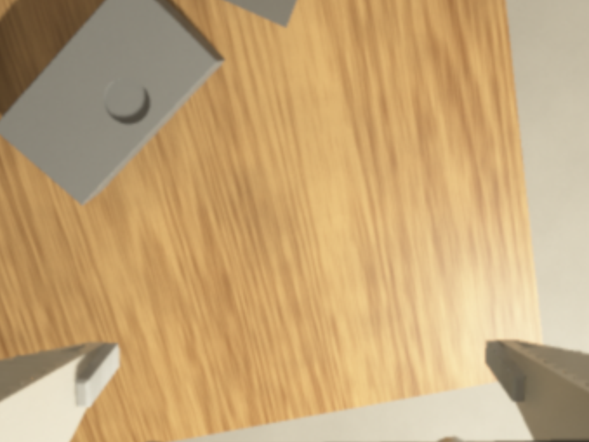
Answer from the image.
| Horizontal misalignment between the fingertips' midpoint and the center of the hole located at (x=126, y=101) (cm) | 8.8 |
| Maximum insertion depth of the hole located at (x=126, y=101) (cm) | 0.3 |
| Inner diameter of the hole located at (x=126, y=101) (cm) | 2.0 |
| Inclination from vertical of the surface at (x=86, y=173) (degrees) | 90 |
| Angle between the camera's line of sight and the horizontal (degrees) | 73 |
